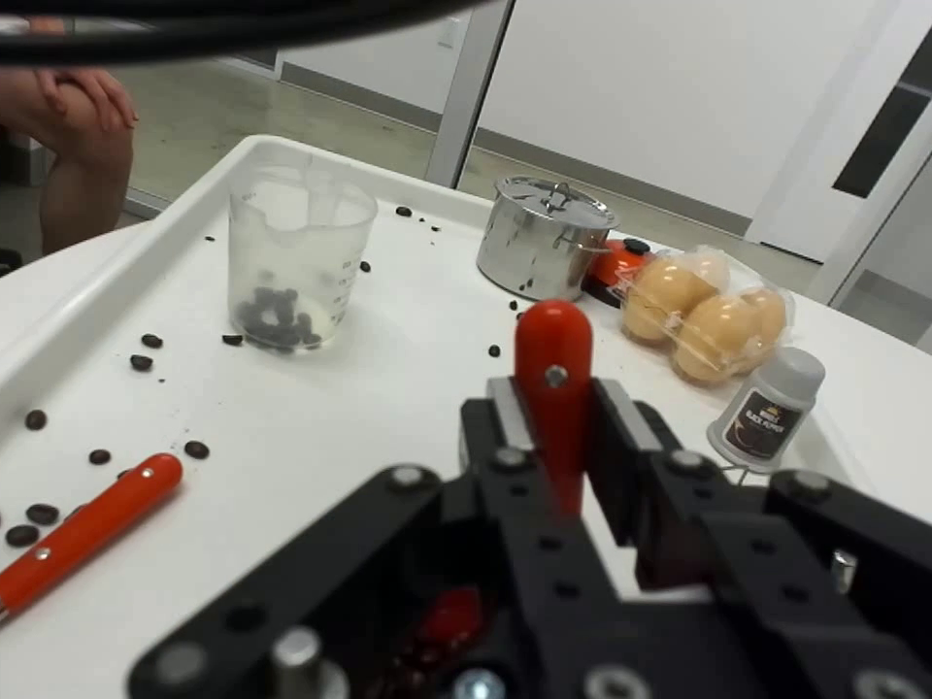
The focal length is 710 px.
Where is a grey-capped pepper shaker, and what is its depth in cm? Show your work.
Pixel: (771, 414)
Edges: (731, 462), (815, 357)
Apparent size = sqrt((815 - 731)^2 + (462 - 357)^2) = 134 px
Actual size ≈ 7.7 cm
Depth = focal length * actual size / apparent size = 710 * 7.7 / 134 = 40.8 cm
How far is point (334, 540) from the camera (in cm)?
10.4
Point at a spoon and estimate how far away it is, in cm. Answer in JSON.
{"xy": [553, 387], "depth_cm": 16.2}
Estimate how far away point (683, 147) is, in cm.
289.1
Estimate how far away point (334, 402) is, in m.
0.375
